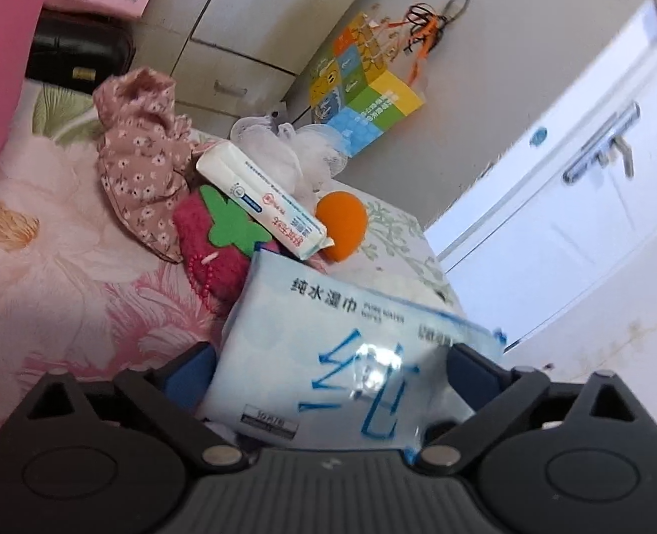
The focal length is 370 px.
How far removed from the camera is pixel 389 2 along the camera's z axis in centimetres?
76.2

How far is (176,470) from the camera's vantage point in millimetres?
55

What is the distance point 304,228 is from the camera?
20.3 centimetres

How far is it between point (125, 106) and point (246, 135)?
92mm

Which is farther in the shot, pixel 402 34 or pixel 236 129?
pixel 402 34

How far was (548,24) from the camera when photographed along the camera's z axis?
44.7cm

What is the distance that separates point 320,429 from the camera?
136mm

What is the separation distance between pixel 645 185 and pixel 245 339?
105.1 cm

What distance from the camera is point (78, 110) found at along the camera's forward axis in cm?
20.0

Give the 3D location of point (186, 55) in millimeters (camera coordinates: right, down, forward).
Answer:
(-365, -540, 797)

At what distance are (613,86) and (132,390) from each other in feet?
2.313

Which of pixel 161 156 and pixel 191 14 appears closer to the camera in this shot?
pixel 161 156

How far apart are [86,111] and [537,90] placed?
23.17 inches

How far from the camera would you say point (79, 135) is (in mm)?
190

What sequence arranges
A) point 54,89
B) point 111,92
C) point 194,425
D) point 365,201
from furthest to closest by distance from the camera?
point 365,201, point 54,89, point 111,92, point 194,425

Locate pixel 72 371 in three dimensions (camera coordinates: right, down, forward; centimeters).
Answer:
(-10.3, 4.3, 12.1)

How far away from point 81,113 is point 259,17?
2.589ft

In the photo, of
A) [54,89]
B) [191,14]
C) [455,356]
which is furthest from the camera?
[191,14]

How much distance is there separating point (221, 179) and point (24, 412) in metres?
0.143

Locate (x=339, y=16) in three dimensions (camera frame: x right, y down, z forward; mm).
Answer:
(31, -686, 859)

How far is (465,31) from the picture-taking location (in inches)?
23.06

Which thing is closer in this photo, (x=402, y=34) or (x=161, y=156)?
(x=161, y=156)

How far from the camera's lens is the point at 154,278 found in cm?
17.4
